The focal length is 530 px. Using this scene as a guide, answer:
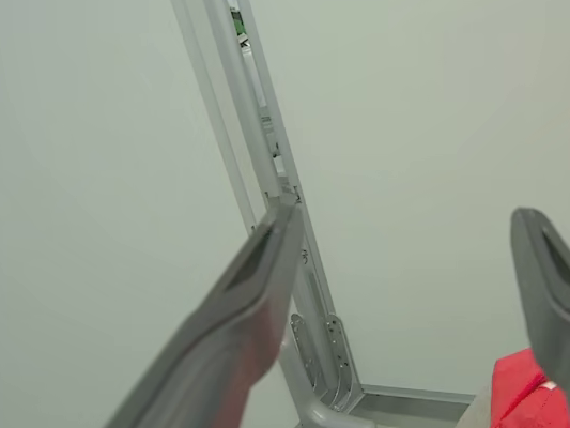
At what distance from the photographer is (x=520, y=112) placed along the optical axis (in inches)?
27.77

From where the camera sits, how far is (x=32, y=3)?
729 mm

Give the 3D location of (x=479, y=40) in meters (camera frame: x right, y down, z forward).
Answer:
(0.278, -0.252, 0.706)

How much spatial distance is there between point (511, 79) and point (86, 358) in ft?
2.312

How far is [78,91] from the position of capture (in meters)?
0.768

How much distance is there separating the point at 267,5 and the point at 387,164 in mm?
347

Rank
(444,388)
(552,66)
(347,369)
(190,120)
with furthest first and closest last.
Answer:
(347,369) → (444,388) → (190,120) → (552,66)

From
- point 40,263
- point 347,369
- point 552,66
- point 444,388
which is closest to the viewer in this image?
point 552,66

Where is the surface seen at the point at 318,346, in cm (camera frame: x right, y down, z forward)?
(6.8, 26.1, 104.7)

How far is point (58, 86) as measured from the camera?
751mm

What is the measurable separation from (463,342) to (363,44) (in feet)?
1.804

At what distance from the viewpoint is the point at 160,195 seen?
851mm

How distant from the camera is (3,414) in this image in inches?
27.43

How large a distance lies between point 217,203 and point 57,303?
288 mm

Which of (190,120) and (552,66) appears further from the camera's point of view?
(190,120)

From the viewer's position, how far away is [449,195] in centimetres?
82.1

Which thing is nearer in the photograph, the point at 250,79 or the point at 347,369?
the point at 250,79

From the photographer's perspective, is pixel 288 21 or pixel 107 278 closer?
pixel 107 278

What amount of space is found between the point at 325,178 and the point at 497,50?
0.391 metres

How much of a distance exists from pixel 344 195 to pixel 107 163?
0.392 meters

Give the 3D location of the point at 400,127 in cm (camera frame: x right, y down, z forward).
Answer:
(18.9, -14.3, 83.5)

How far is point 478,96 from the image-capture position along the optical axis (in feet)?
2.416

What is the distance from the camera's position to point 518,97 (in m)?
0.701
